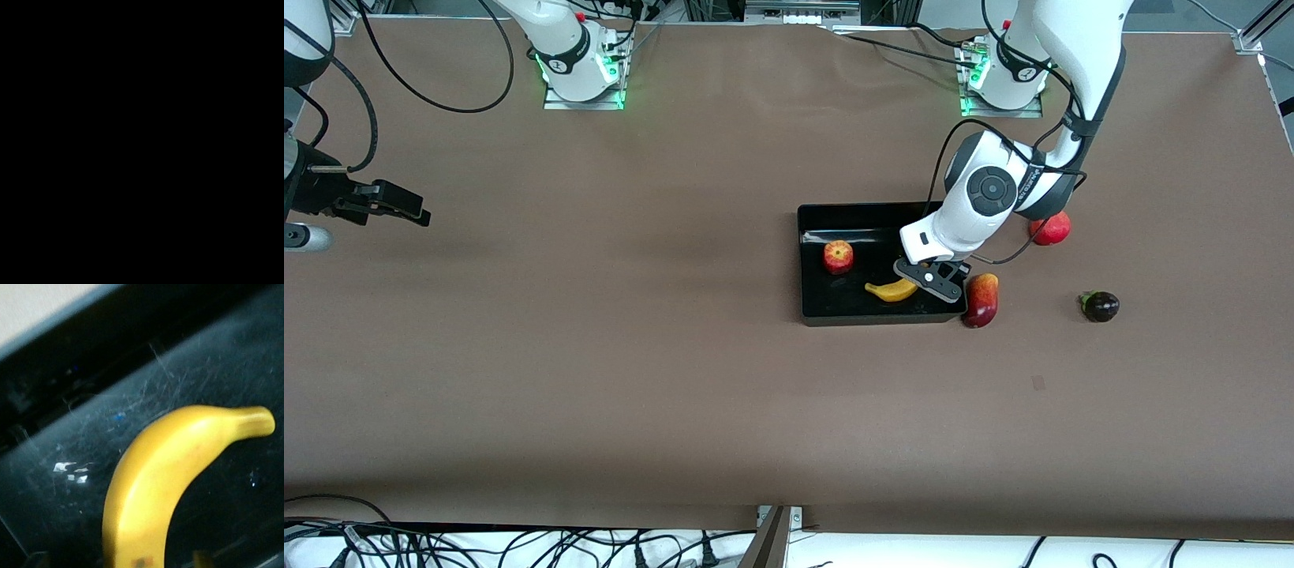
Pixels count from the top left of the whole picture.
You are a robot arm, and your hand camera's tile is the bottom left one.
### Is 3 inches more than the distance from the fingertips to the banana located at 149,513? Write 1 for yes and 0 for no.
1

